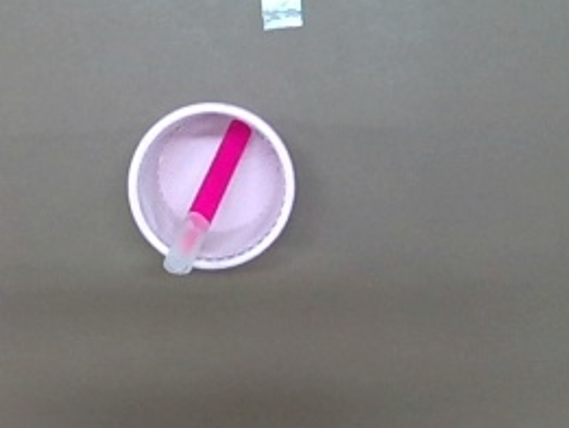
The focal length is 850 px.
How far away does pixel (201, 405) sit from the point where this was shot? In cm, please.
Answer:
57.5 cm.
Along the viewing direction, how far away is pixel (306, 381)? In cm, please.
Answer:
57.6 cm.
Range to pixel (559, 322)? In cm, please.
Answer:
57.8 cm.
How far does pixel (199, 14) lie from the point of view of this shot? In cm, please.
Answer:
54.4 cm.
